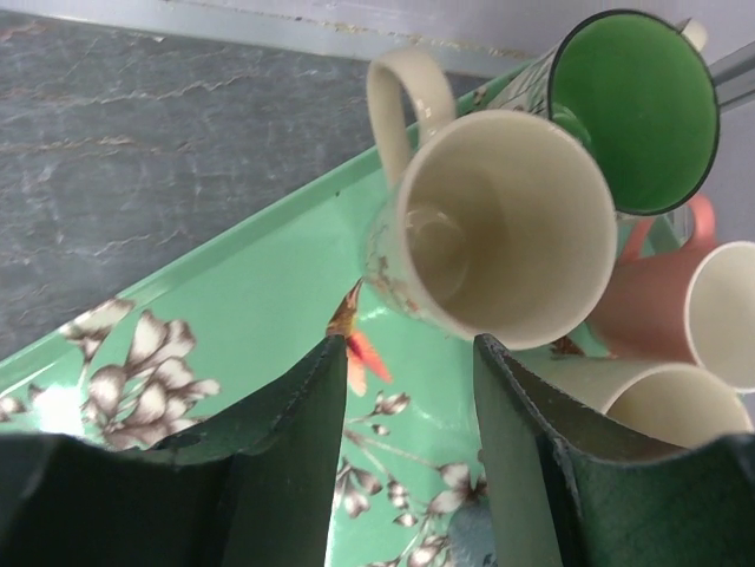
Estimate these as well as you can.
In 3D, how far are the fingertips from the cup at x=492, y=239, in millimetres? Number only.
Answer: 156
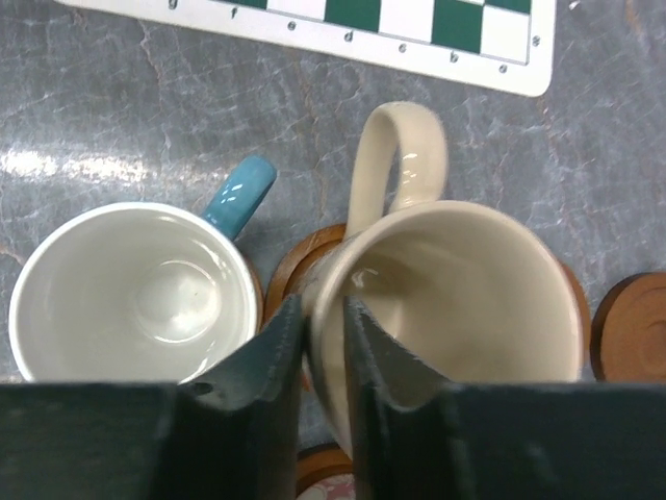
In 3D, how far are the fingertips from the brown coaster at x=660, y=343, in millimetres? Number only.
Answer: 301
